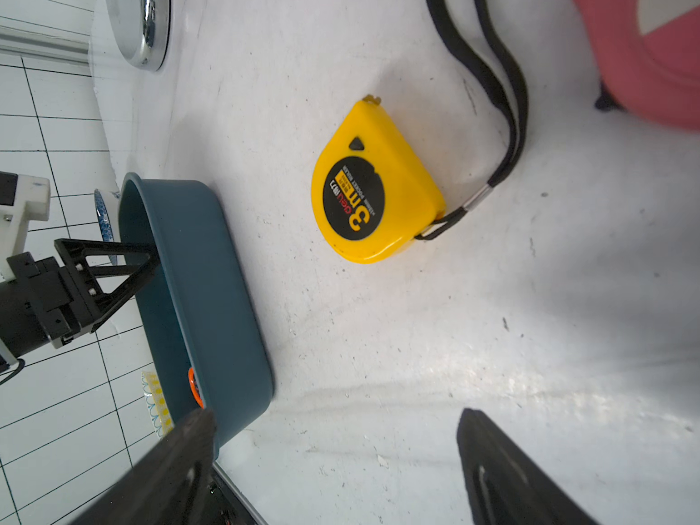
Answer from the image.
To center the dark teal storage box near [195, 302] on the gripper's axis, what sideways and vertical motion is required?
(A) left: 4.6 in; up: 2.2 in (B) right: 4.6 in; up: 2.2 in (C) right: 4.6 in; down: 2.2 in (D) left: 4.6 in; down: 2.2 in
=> D
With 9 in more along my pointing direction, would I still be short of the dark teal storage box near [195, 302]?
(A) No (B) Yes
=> A
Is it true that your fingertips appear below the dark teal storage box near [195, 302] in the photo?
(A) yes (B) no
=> A
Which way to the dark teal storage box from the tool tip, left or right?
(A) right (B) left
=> B
